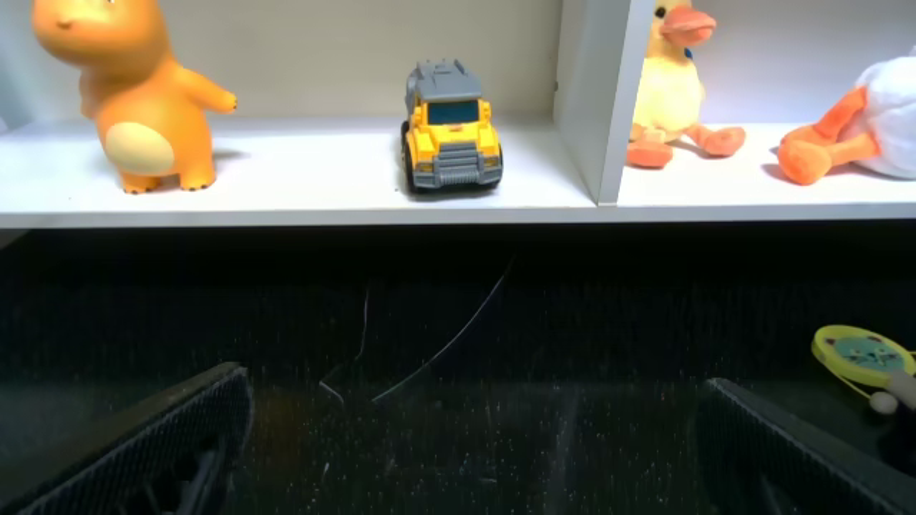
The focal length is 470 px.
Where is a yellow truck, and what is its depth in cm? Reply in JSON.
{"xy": [451, 128], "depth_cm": 29.1}
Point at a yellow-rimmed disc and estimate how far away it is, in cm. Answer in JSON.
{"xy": [859, 355], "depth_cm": 27.9}
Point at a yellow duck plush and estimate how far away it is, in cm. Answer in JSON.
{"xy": [673, 79], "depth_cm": 32.9}
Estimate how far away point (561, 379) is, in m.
0.294
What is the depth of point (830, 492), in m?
0.064
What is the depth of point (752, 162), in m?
0.332
